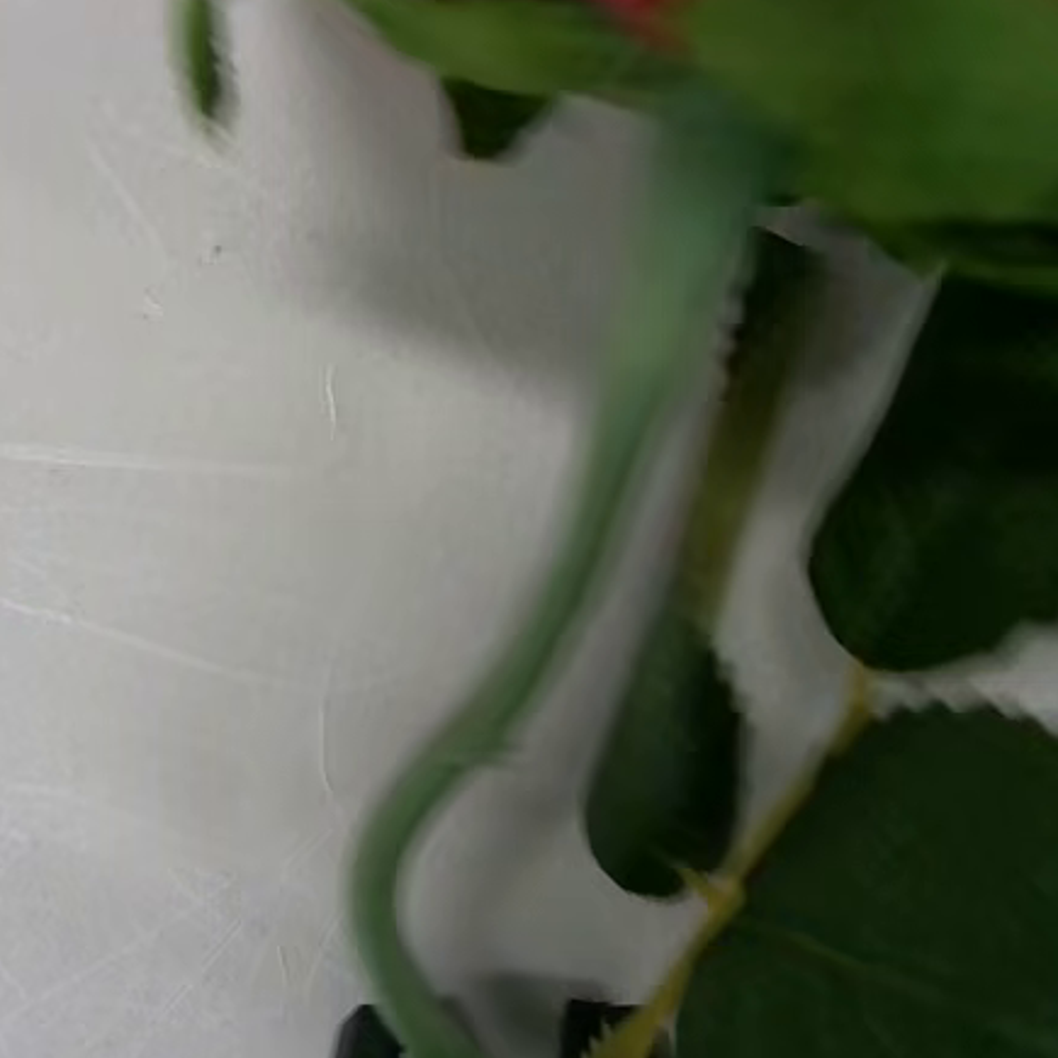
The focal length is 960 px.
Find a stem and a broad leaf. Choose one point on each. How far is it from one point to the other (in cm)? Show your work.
Stem: at (708, 176), depth ≈ 8.0 cm
Broad leaf: at (981, 490), depth ≈ 8.3 cm
Offset across the image ≈ 3.6 cm
Depth offset = 8.3 − 8.0 = 0.3 cm
Total distance = √(offset across the image² + depth offset²) = √(3.6² + 0.3²) = 3.6 cm
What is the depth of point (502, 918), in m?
0.101
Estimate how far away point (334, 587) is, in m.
0.097
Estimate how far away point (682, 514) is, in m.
0.091
